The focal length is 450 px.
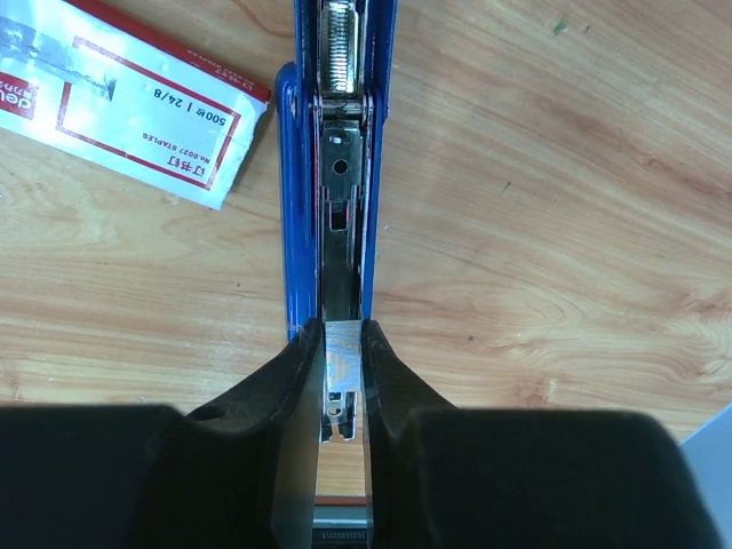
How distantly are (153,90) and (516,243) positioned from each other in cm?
14.3

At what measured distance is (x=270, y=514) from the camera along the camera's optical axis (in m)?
0.06

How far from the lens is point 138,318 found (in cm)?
17.8

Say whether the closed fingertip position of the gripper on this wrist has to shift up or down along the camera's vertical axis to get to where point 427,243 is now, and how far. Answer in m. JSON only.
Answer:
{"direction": "up", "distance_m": 0.031}

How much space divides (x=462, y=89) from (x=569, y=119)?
4.3cm

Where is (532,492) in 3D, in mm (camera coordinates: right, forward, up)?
(11, 30, -15)

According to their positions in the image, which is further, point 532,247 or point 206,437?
point 532,247

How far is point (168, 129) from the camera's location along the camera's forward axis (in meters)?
0.12

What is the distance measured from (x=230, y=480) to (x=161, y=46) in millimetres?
110

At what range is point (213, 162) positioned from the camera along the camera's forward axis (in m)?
0.13

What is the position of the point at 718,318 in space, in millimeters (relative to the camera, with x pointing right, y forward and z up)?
(197, 243, -26)

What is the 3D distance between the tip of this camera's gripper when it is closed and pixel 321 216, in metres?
0.04

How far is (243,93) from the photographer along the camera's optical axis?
12.1 centimetres

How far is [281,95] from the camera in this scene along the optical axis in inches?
5.08

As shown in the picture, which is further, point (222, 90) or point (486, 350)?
point (486, 350)

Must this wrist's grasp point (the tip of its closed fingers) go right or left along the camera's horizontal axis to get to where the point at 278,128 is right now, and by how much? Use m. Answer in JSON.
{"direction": "left", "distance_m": 0.020}

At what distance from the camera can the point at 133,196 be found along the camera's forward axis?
5.79 inches

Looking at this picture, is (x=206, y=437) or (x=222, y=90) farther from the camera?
(x=222, y=90)

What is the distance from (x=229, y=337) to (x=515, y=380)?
0.15 metres

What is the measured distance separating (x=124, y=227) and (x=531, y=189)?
0.15 m

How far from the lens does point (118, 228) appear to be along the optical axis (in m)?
0.15

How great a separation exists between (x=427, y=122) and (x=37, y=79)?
0.11 metres

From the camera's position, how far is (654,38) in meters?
0.14

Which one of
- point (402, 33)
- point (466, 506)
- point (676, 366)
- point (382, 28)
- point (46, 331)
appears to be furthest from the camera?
point (676, 366)

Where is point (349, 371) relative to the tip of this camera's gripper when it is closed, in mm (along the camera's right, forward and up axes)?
(2, 7, -15)

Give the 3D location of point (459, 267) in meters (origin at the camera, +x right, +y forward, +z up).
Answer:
(0.041, 0.190, 0.002)

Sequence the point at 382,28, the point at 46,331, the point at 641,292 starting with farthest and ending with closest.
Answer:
the point at 641,292
the point at 46,331
the point at 382,28
